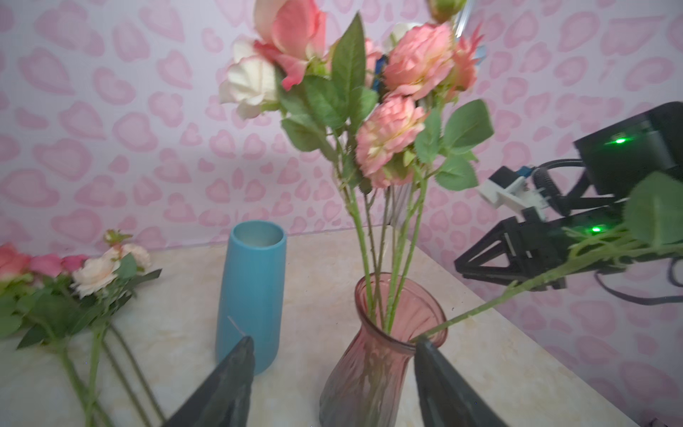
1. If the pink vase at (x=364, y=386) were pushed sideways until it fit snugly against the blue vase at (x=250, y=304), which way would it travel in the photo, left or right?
left
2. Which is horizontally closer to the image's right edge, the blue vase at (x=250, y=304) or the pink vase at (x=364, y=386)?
the pink vase
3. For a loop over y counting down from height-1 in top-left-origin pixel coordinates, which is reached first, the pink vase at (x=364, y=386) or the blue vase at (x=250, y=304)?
the pink vase
